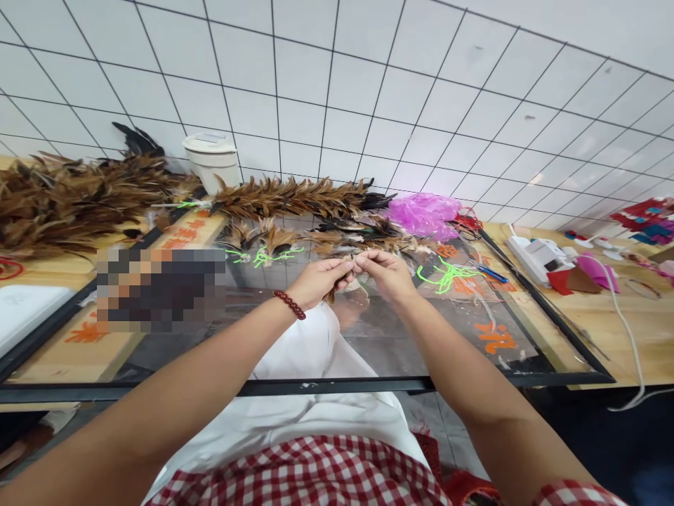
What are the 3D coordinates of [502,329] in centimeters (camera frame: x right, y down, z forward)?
(29.6, 18.0, 36.6)

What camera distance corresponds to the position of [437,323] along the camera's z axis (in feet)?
0.93

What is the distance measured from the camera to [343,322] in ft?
3.44

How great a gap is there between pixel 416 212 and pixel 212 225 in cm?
46.3

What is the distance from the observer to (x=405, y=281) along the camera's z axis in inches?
12.44

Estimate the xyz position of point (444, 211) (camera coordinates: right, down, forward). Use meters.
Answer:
(0.285, -0.145, 0.563)

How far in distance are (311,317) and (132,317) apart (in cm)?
26.0

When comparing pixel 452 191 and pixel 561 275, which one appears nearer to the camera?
pixel 561 275

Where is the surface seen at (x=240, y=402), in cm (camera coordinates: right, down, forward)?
(-14.3, 29.8, 34.5)

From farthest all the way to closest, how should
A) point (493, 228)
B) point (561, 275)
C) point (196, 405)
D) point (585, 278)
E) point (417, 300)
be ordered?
point (493, 228) > point (585, 278) > point (561, 275) > point (417, 300) > point (196, 405)

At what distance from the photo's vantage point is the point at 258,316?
0.27m

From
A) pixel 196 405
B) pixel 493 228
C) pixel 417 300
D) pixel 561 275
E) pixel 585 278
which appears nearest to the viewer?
pixel 196 405

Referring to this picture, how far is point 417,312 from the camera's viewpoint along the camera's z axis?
0.30m

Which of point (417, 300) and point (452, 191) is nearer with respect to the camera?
point (417, 300)

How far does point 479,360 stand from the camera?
249mm

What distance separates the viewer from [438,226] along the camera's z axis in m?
0.54

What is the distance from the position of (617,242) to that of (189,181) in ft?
4.62

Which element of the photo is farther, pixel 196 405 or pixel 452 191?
pixel 452 191

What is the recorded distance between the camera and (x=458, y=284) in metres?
0.44

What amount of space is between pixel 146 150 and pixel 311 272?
559 millimetres

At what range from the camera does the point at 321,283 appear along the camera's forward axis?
30.7 cm

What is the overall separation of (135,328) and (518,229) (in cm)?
103.8

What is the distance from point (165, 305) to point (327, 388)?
0.893 ft
